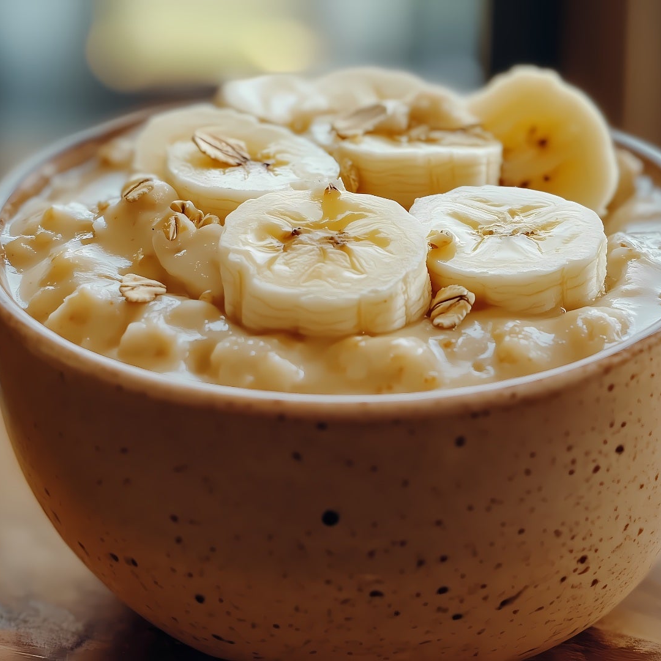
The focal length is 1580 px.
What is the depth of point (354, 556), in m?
0.224
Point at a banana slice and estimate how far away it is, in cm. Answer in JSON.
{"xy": [324, 265], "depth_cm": 24.1}
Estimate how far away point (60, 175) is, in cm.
29.7
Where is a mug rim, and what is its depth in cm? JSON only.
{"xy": [339, 404], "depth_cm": 21.4}
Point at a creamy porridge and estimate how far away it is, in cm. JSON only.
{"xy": [352, 239], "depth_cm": 24.8}
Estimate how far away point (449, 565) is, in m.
0.226
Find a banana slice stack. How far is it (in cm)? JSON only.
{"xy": [385, 201], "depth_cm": 25.6}
